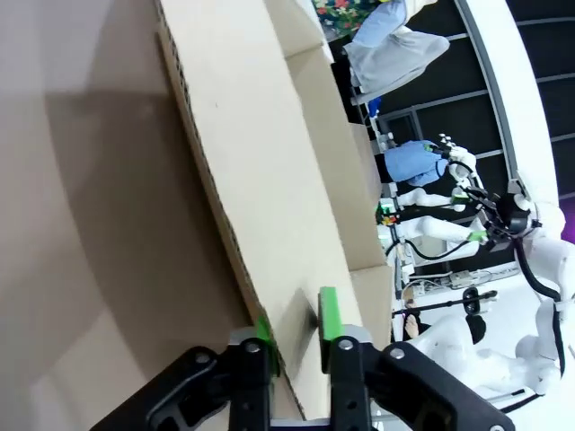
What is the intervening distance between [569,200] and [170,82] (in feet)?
16.991

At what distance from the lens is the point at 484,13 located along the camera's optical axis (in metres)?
3.126

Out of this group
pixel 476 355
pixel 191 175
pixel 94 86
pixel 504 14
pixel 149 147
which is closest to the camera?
pixel 94 86

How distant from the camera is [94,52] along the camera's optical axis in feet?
0.577

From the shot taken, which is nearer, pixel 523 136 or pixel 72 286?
pixel 72 286

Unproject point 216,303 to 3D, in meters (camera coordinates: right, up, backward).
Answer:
(-0.057, -0.066, -0.250)

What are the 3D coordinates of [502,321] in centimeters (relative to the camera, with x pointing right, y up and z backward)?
(288.8, -135.0, -355.7)

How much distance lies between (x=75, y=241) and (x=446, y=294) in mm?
5186

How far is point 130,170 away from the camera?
0.197 meters

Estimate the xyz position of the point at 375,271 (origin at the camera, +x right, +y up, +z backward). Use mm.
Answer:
(131, -76, -467)

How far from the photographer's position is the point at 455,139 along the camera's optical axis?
390.9cm

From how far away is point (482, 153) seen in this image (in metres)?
3.825

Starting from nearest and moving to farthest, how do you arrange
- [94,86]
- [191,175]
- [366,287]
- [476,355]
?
[94,86]
[191,175]
[366,287]
[476,355]

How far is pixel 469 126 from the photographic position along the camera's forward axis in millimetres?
3785

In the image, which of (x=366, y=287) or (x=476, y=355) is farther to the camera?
(x=476, y=355)

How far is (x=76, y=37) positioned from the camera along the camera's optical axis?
161 mm

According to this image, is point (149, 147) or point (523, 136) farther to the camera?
point (523, 136)

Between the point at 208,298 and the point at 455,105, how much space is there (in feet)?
14.786

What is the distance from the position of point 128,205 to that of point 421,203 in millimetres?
2626

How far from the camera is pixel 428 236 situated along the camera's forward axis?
196.3cm

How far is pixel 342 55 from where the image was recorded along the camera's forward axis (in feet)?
8.261

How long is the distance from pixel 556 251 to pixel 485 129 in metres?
4.026

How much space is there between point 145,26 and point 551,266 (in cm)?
78.9
